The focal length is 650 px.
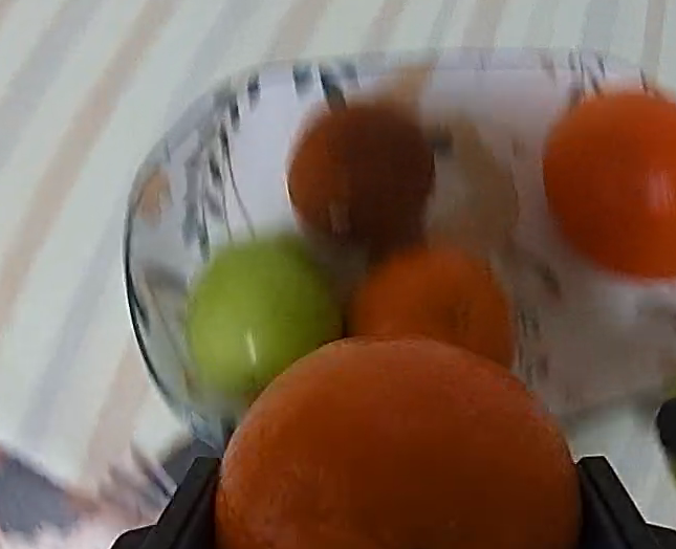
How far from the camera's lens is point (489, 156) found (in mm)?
277

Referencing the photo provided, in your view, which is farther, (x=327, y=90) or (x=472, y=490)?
(x=327, y=90)

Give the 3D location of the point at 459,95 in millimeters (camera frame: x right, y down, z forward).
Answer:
(52, -78, 270)

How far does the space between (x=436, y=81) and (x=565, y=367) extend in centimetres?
13.4

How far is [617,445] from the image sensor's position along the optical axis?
0.265 m

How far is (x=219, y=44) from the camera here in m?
0.278

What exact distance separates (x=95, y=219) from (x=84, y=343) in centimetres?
5.1

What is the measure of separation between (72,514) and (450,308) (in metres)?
0.165

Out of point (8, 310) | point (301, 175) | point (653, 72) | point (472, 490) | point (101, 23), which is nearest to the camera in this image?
point (472, 490)

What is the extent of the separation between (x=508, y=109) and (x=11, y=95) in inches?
8.93

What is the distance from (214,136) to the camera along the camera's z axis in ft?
0.803

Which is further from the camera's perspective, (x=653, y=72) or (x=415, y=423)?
(x=653, y=72)

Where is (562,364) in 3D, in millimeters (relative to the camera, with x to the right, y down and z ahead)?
(94, 38, 258)

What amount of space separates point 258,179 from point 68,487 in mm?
144

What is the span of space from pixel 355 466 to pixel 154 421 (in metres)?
0.171

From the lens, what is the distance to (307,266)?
209mm

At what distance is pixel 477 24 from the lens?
11.90 inches

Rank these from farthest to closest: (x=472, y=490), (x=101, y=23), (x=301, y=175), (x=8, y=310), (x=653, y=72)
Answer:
1. (x=653, y=72)
2. (x=101, y=23)
3. (x=8, y=310)
4. (x=301, y=175)
5. (x=472, y=490)

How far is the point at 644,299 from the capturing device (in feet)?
0.901

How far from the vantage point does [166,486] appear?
234 mm

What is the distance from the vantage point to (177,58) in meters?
0.273

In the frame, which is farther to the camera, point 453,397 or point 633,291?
point 633,291

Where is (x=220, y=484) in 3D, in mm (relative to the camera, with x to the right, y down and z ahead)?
(-20, 34, 100)
